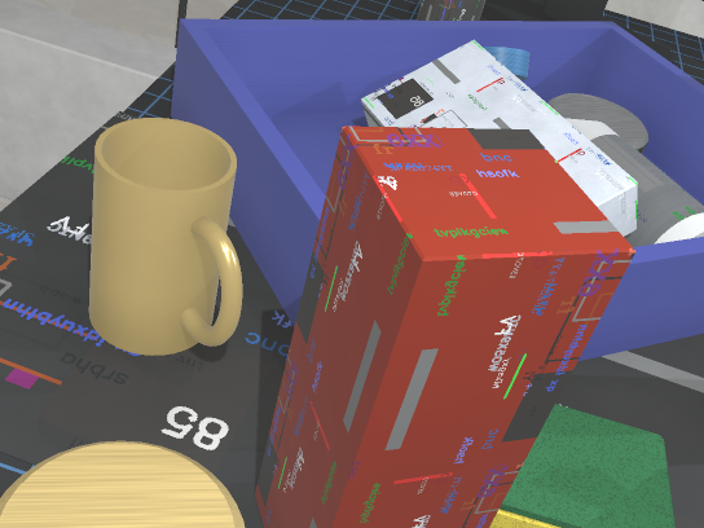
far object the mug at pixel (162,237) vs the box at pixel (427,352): the mug
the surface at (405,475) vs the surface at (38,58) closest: the surface at (405,475)
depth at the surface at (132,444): 26.7 cm
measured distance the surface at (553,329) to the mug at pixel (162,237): 20.3 cm
